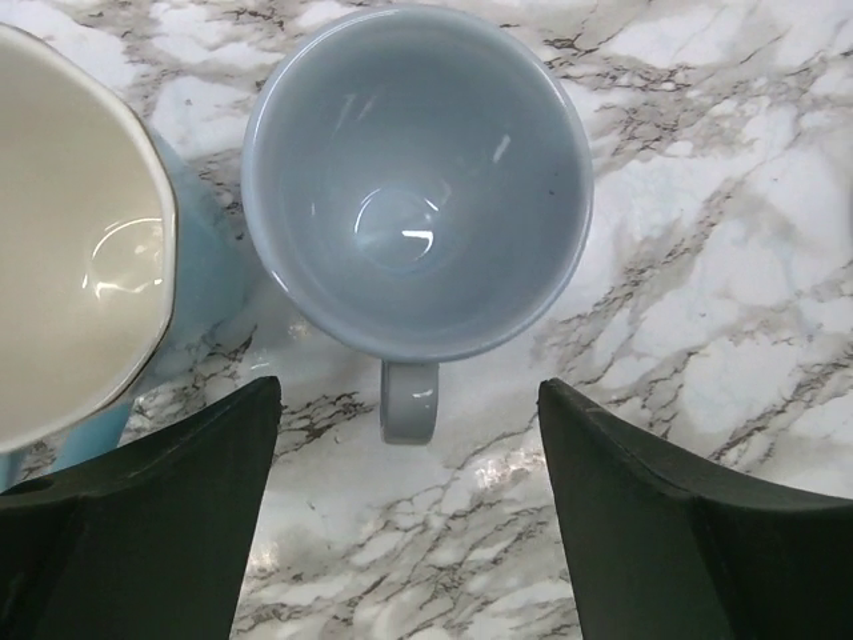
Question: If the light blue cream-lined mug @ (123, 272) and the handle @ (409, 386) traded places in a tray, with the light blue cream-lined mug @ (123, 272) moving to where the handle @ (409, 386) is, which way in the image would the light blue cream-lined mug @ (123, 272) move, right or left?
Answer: Right.

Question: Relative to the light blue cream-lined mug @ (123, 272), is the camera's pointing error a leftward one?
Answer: No.

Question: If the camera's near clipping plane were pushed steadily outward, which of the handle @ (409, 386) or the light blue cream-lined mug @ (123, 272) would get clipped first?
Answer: The handle.

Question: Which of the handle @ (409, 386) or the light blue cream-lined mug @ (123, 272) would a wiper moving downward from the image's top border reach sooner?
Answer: The light blue cream-lined mug.

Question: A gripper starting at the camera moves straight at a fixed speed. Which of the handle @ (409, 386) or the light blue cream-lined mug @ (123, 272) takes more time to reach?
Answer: The light blue cream-lined mug.

